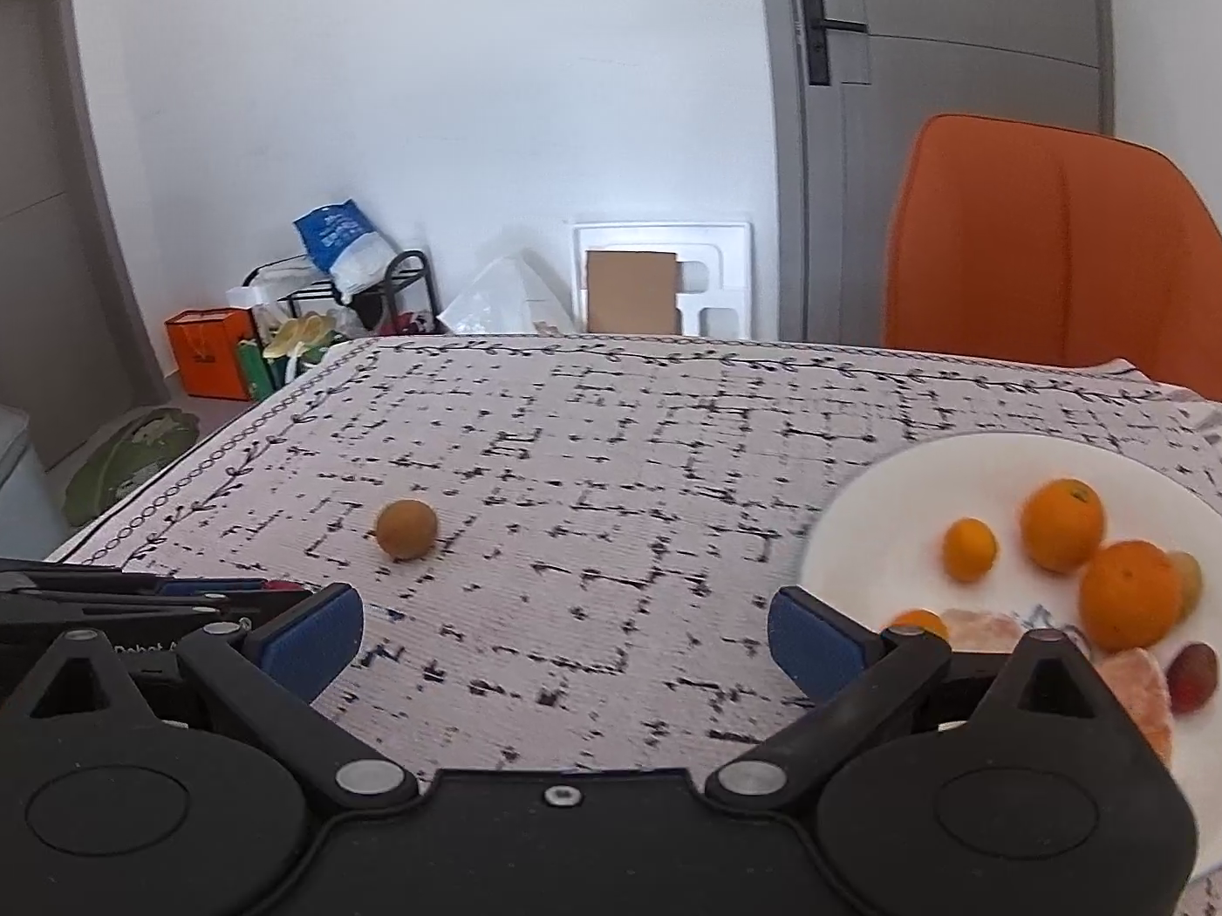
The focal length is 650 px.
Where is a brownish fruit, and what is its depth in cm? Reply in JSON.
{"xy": [406, 528], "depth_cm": 26.8}
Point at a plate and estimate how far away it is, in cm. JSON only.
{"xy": [894, 504], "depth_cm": 22.5}
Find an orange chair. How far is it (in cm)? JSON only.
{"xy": [1060, 251], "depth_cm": 52.4}
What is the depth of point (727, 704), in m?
0.195
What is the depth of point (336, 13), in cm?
156.1
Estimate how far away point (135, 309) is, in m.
2.215
